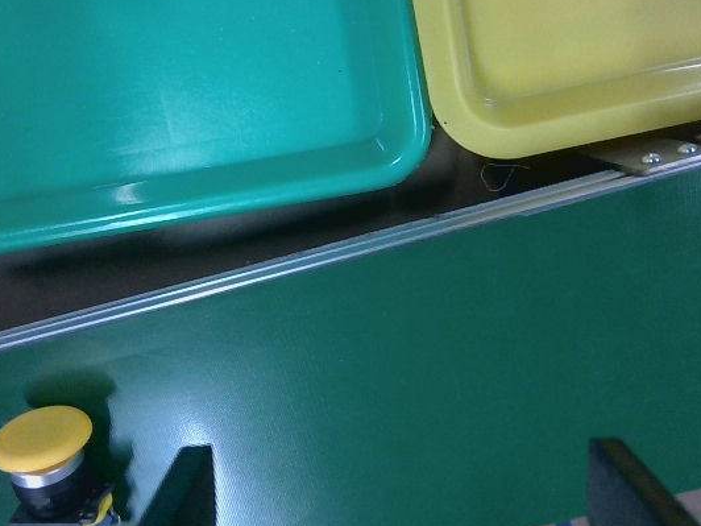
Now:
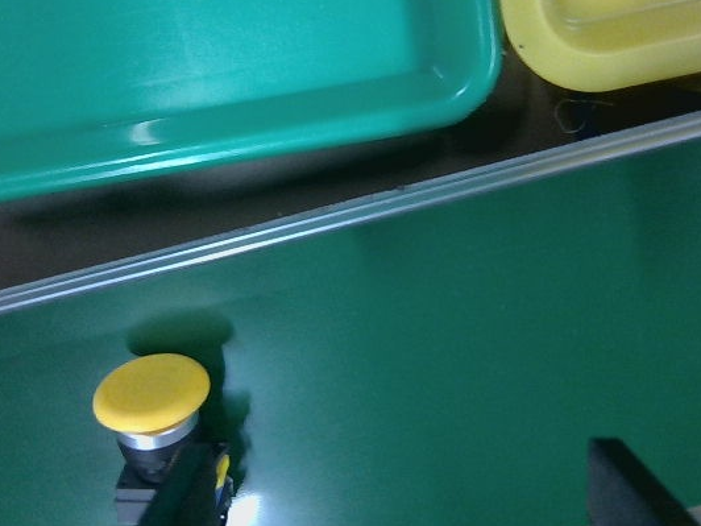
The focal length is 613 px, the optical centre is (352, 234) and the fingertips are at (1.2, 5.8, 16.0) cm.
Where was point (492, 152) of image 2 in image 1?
[431, 206]
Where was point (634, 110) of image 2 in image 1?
[543, 173]
